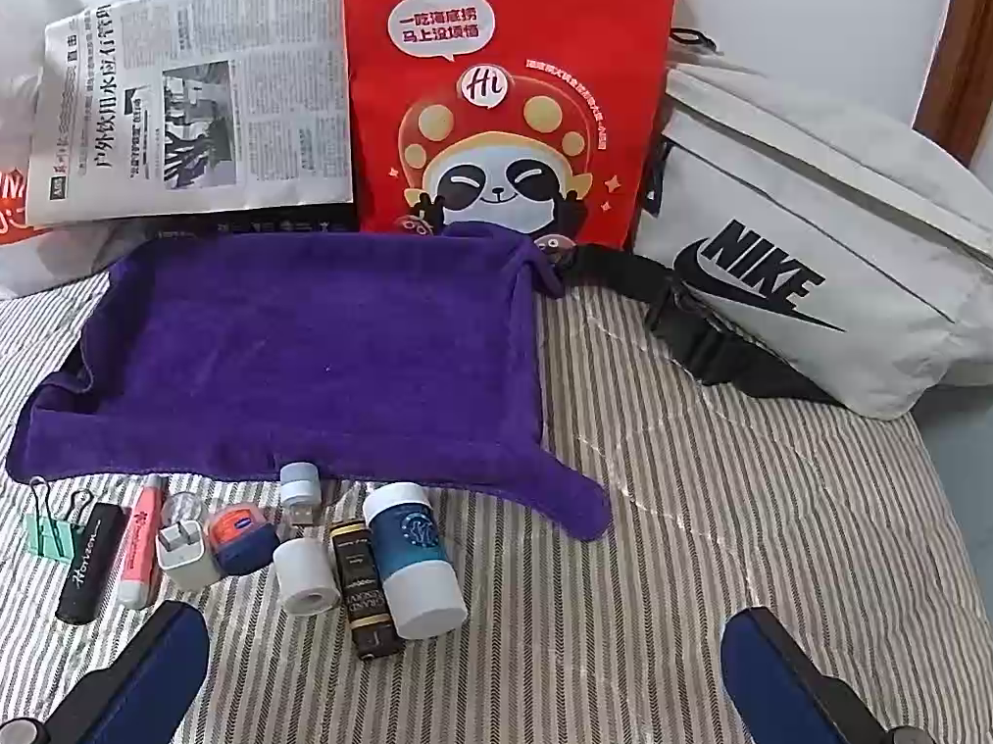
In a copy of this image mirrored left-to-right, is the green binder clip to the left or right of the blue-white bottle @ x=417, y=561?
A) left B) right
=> B)
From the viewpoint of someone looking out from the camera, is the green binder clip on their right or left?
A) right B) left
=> B)
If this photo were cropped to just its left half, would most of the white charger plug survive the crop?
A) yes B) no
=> A)
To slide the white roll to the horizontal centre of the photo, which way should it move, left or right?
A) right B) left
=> A)
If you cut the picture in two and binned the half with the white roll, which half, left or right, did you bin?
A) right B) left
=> B)
